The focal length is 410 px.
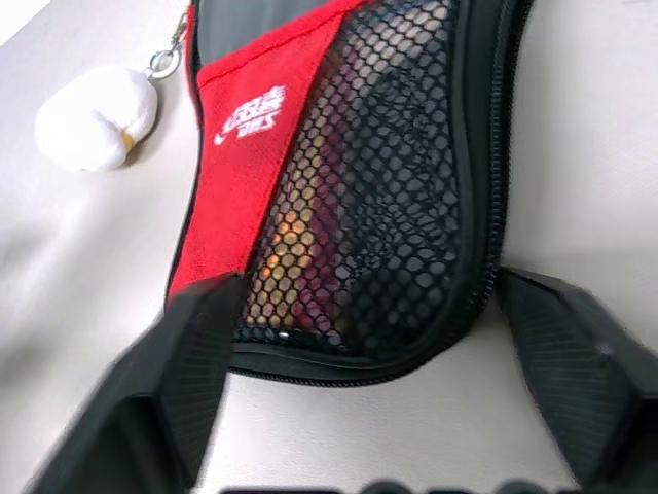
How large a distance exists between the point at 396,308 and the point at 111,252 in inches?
7.39

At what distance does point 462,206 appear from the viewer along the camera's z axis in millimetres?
97

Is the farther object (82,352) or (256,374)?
(82,352)

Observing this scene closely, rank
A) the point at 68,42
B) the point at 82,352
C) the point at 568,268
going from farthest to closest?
1. the point at 68,42
2. the point at 82,352
3. the point at 568,268

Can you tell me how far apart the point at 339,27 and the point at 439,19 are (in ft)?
0.121

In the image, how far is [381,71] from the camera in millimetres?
119

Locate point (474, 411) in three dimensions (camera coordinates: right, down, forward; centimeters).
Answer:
(3.8, 4.1, 10.1)

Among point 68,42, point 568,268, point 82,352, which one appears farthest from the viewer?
point 68,42

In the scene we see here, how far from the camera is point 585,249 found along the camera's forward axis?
0.097m

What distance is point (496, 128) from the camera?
0.334 feet

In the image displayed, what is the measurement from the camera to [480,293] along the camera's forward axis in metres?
0.096

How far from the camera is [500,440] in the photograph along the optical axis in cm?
9.6

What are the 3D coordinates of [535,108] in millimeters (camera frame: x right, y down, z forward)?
(59, -39, 112)

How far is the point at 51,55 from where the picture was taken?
0.373m

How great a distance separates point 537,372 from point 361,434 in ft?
0.188

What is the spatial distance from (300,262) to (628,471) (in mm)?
84

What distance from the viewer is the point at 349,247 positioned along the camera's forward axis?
4.38 inches

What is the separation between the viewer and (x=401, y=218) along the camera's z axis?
0.105 metres

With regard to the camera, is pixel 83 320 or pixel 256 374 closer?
pixel 256 374

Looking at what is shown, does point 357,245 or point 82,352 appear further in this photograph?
point 82,352

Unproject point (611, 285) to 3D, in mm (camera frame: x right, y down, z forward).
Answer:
(66, 9, 92)

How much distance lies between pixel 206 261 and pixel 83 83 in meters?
0.143

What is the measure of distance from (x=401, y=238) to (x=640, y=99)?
0.067 metres
